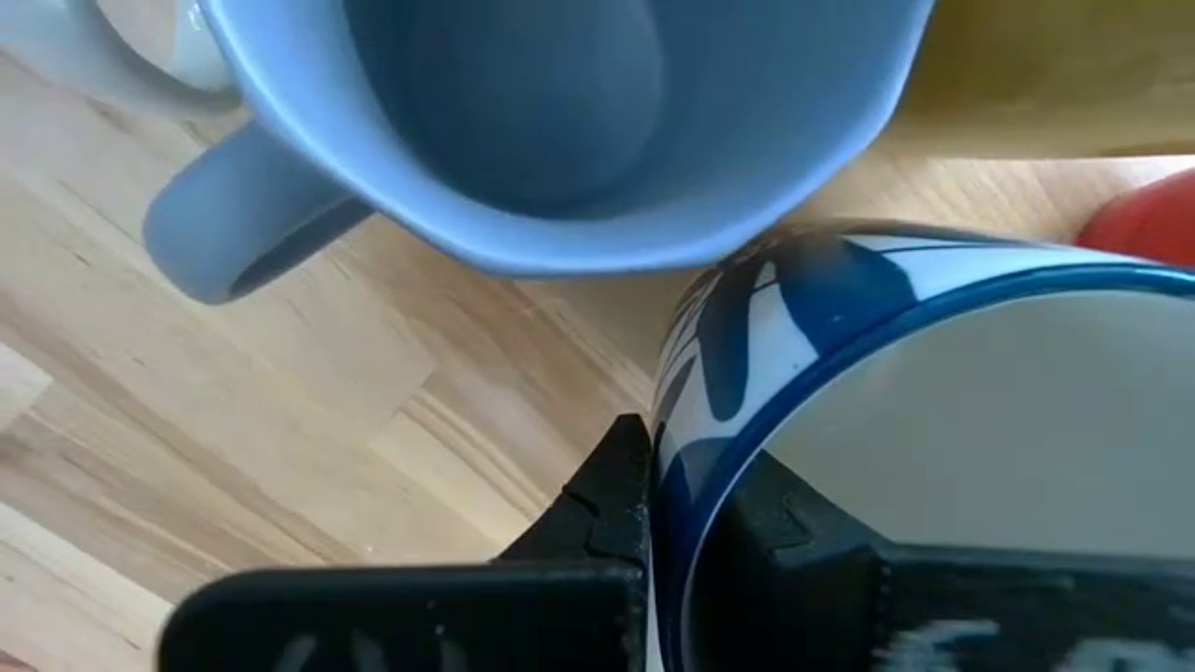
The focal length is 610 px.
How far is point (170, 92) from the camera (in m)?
0.10
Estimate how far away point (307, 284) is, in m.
0.20
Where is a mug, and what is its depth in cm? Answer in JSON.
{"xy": [587, 137], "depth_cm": 16.5}
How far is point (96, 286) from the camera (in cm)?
19.0
